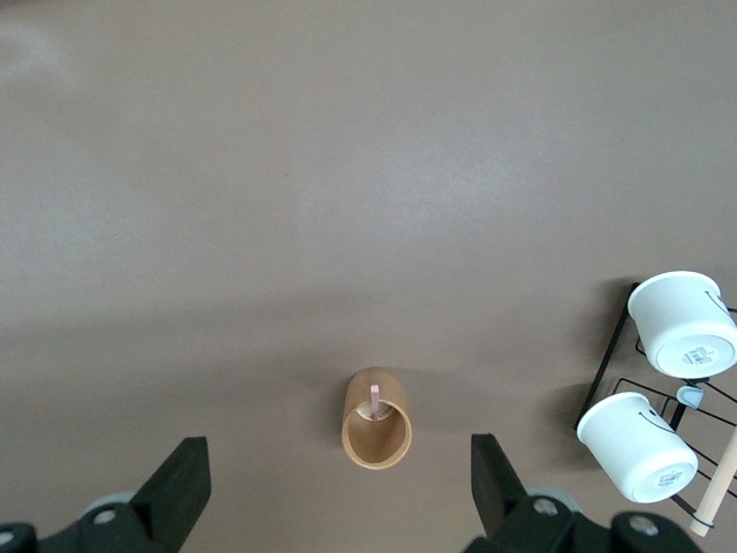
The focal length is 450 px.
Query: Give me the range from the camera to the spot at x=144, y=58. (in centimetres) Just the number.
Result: 56.9
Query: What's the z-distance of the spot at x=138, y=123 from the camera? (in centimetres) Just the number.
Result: 58.1
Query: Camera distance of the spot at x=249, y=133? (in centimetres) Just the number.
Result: 58.3
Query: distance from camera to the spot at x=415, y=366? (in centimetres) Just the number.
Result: 62.1
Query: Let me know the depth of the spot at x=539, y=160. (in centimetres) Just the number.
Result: 58.6
